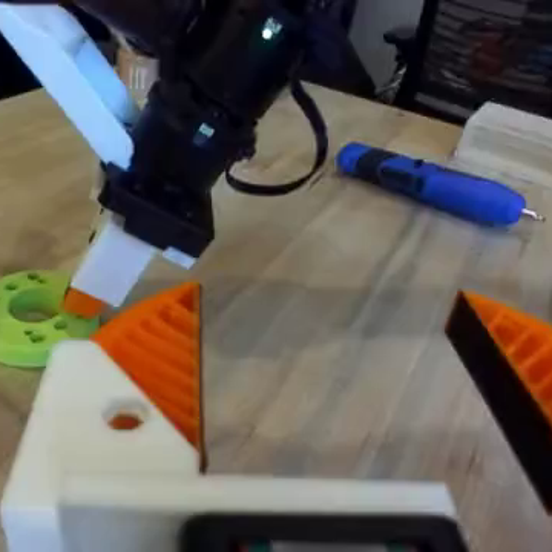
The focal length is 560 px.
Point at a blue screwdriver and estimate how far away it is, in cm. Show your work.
Position in the image: (463, 193)
Opposite edges: (336, 159), (543, 218)
Size in pixels = sqrt((543 - 336)**2 + (218 - 159)**2) = 215 px
Physical size ~ 24.6 cm
Depth = focal length * physical size / size in pixels = 560 * 24.6 / 215 = 64.1 cm
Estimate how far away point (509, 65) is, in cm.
152.1
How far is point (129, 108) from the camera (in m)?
0.32
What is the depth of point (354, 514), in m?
0.09
